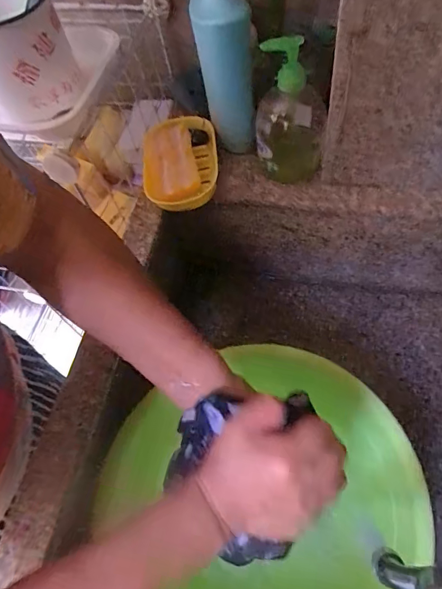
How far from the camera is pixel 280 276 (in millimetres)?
703

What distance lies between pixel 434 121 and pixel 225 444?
0.398 meters

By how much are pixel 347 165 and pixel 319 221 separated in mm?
87

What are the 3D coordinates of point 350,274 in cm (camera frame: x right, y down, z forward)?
(21.4, -3.3, 66.5)

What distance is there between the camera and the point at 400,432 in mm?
462

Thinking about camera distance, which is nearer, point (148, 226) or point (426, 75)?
point (426, 75)

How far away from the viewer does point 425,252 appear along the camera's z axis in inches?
22.98

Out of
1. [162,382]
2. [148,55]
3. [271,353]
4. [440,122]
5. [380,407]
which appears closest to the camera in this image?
[162,382]

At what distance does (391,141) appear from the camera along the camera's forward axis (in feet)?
1.519

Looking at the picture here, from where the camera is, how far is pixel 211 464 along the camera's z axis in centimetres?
32.9

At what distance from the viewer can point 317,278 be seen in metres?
0.689

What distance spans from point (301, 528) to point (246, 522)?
0.043 m

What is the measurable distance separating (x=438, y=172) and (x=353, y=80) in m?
0.158

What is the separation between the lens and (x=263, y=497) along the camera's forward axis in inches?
12.22

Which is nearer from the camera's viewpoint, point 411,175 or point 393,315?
point 411,175

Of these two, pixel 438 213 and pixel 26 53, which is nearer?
pixel 26 53

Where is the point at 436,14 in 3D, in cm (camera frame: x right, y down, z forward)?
(18.2, -23.6, 33.3)

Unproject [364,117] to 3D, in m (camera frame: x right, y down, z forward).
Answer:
(0.161, -0.199, 0.449)

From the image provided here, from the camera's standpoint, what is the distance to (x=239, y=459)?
321mm

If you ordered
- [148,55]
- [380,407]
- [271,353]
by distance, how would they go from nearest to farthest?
[380,407] → [271,353] → [148,55]

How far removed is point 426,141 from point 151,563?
487 millimetres

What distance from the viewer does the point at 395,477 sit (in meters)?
0.459

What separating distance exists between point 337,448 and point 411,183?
1.120 feet
